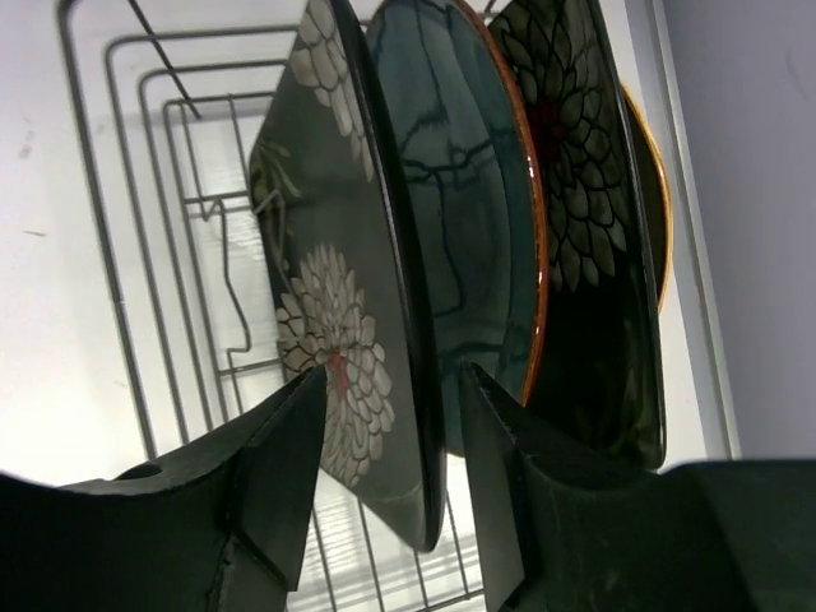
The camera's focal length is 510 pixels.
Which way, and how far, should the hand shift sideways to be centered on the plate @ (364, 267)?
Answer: 10 mm to the left
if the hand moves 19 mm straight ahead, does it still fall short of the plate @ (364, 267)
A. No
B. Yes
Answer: B. Yes
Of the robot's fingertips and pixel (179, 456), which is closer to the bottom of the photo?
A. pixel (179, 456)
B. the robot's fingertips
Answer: A. pixel (179, 456)
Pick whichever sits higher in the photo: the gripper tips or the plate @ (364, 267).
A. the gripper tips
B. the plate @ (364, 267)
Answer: B. the plate @ (364, 267)
